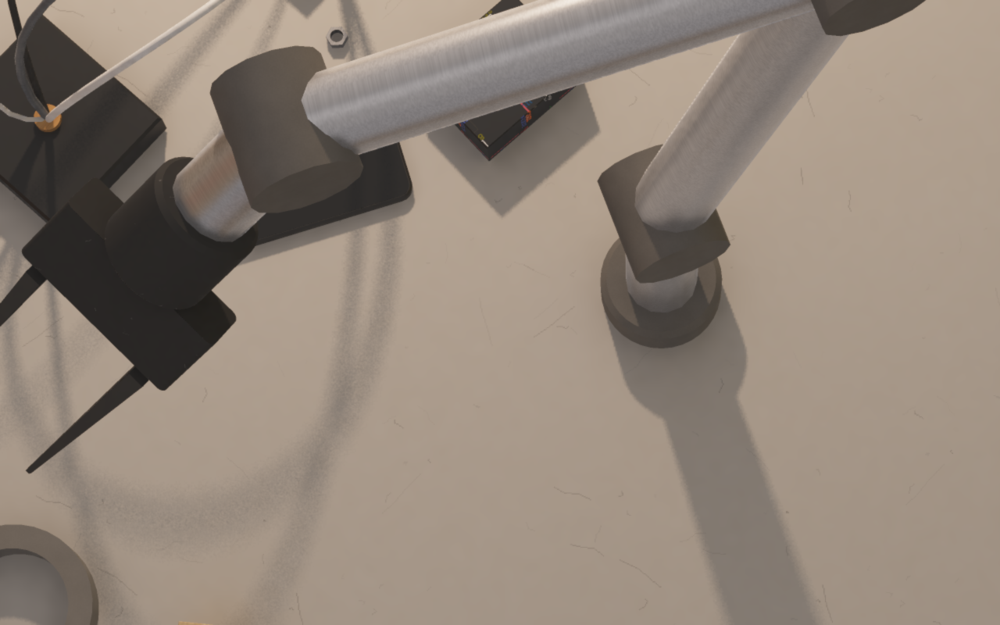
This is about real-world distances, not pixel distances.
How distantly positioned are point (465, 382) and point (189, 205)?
0.458m

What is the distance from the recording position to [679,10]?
1454 millimetres

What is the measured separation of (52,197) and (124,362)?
4.73 inches

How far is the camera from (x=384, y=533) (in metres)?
1.950

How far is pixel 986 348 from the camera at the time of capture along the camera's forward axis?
1.962 m

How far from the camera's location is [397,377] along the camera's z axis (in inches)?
77.74

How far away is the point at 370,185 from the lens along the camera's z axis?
6.557ft

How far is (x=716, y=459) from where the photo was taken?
6.405 feet

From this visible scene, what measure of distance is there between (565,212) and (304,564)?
0.291 meters

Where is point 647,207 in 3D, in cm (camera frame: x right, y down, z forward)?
(8.6, -6.2, 175.3)

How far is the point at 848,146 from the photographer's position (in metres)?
1.999

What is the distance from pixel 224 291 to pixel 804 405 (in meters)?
0.392

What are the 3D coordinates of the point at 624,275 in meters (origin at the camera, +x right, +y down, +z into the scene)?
(0.081, -0.024, 1.949)

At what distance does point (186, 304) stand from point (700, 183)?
12.05 inches

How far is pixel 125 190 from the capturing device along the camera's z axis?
6.607 ft

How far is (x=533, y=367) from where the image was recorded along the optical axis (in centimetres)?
197.2

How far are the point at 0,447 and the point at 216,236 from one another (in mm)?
477

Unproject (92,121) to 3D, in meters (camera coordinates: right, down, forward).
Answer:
(-0.272, -0.128, 2.000)
